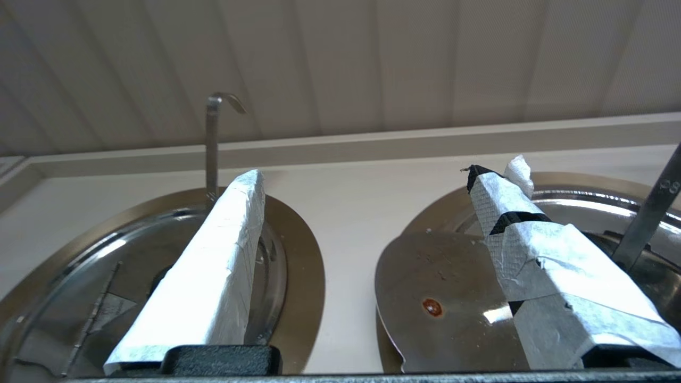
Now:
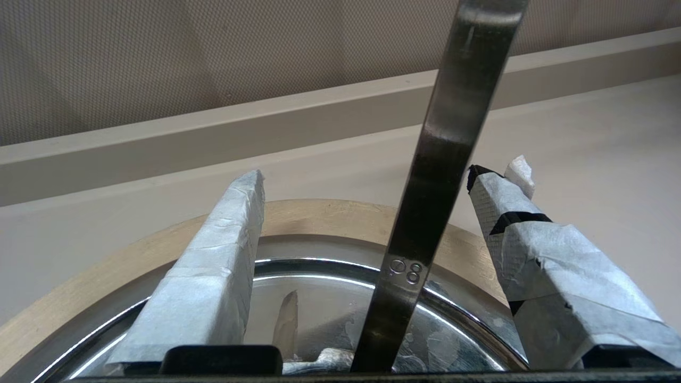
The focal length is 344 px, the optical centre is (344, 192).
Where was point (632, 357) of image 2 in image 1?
on the gripper
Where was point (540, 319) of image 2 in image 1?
on the gripper
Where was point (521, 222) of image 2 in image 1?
on the gripper
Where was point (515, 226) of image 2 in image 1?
on the gripper
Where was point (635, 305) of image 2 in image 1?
on the gripper
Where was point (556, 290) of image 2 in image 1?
on the gripper
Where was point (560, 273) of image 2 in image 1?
on the gripper
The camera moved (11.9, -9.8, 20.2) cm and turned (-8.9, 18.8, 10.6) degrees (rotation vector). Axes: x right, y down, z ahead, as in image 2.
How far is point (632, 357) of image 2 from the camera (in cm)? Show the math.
Match in image 1: it moves with the camera, so can't triangulate
Depth by eye ≈ 5.9 cm
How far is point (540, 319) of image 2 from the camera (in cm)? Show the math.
Match in image 1: it moves with the camera, so can't triangulate
Depth by eye ≈ 7.8 cm
